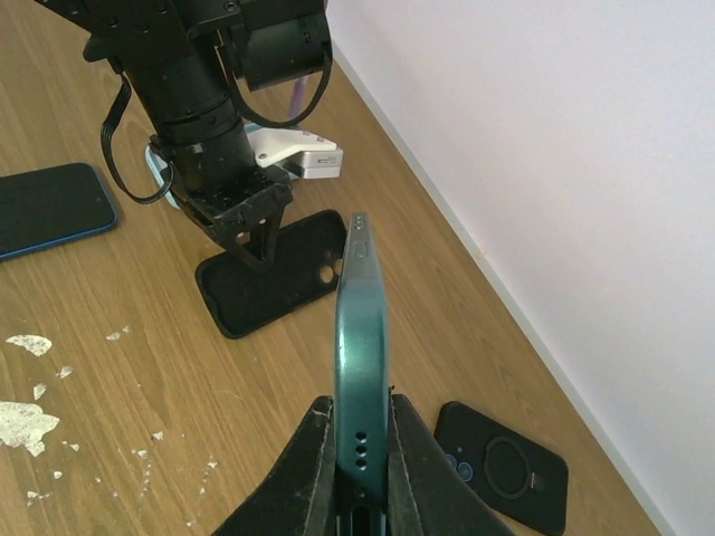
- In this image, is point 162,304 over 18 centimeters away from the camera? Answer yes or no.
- yes
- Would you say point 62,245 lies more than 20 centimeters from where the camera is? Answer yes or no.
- yes
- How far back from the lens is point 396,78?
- Point 396,78 sits 56.1 centimeters from the camera.
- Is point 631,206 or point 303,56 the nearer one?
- In the depth comparison of point 631,206 and point 303,56, the closer one is point 303,56.
